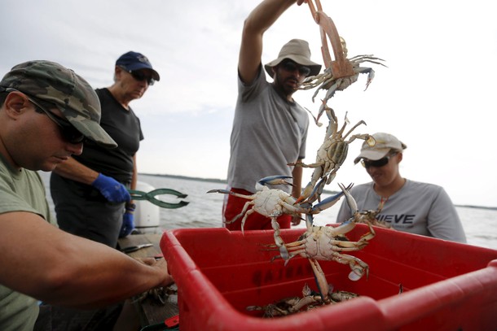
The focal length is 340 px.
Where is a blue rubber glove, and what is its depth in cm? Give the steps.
Location: (112, 189)
Opposite edges: (95, 179), (130, 199)
Span in pixels = sqrt((130 - 95)**2 + (199 - 179)**2) = 40 px
Real span ~ 19.4 cm
Distance = focal length * real span / span in pixels = 340 * 19.4 / 40 = 164.9 cm
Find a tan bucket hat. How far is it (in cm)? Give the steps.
Location: (295, 55)
Opposite edges: (264, 65), (320, 64)
Span in pixels = sqrt((320 - 264)**2 + (65 - 64)**2) = 56 px
Real span ~ 25.0 cm
Distance = focal length * real span / span in pixels = 340 * 25.0 / 56 = 151.8 cm
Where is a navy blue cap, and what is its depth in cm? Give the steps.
Location: (136, 63)
Opposite edges: (120, 57), (158, 72)
Span in pixels = sqrt((158 - 120)**2 + (72 - 57)**2) = 41 px
Real span ~ 21.4 cm
Distance = focal length * real span / span in pixels = 340 * 21.4 / 41 = 177.5 cm
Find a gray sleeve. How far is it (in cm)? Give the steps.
Location: (445, 219)
Opposite edges: (439, 187), (454, 241)
Span in pixels = sqrt((454 - 439)**2 + (241 - 187)**2) = 56 px
Real span ~ 25.0 cm
Distance = focal length * real span / span in pixels = 340 * 25.0 / 56 = 151.8 cm
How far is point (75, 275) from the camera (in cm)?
73.8
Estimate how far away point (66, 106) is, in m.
0.894
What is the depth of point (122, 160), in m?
1.797
